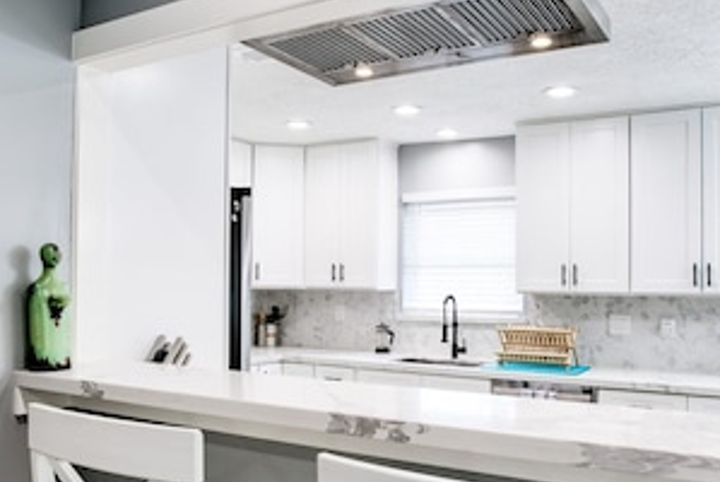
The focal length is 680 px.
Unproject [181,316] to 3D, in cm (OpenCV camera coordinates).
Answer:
(-67, 29, 248)

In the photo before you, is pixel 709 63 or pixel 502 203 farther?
pixel 502 203

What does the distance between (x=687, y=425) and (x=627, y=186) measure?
2.88 meters

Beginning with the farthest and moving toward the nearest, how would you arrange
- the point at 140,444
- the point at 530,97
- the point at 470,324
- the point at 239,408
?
the point at 470,324
the point at 530,97
the point at 239,408
the point at 140,444

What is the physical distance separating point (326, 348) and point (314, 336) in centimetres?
16

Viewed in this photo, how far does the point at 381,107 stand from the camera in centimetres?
393

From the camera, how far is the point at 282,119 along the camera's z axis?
4164 mm

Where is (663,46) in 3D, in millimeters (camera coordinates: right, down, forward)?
(1226, -776, 2908)

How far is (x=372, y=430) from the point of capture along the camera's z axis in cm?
131

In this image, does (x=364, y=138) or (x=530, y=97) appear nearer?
(x=530, y=97)

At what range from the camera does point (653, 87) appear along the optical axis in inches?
138

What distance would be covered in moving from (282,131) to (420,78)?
4.45 ft

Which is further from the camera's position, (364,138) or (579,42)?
(364,138)

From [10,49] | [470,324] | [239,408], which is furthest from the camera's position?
[470,324]

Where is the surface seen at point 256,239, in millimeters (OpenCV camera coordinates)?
(-749, 5, 4829)

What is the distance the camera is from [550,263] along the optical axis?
4098mm

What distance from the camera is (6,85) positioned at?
6.25 ft

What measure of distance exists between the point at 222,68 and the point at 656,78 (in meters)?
2.02

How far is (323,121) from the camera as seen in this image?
4.25 metres

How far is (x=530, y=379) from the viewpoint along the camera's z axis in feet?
12.3

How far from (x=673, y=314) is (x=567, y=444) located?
326cm

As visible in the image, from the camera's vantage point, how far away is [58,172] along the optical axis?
80.1 inches

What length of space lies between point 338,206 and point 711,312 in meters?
2.41
